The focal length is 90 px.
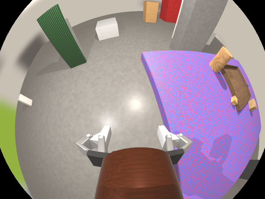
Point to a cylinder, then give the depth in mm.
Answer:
(220, 60), 141 mm

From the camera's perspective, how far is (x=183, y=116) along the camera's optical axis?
14.1cm

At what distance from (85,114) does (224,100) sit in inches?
48.29

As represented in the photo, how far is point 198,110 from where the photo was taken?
144mm

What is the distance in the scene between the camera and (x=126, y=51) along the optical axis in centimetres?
137.7

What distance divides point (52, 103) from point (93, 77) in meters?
0.893

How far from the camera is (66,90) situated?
1142 millimetres

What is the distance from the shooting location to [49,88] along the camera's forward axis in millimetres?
1186

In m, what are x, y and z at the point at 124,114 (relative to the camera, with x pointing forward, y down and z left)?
(1.004, 0.173, 0.087)

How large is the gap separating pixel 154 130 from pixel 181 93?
2.847 ft

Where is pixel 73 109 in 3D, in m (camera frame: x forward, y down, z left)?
(1.030, 0.147, 0.834)

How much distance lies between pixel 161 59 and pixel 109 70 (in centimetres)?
117.5

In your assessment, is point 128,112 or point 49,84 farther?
point 49,84

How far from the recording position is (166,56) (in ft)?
0.632

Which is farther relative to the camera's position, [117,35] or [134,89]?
[117,35]

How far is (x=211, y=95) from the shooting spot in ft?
0.505

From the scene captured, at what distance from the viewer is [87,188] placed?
24.88 inches

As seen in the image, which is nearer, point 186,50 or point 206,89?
point 206,89
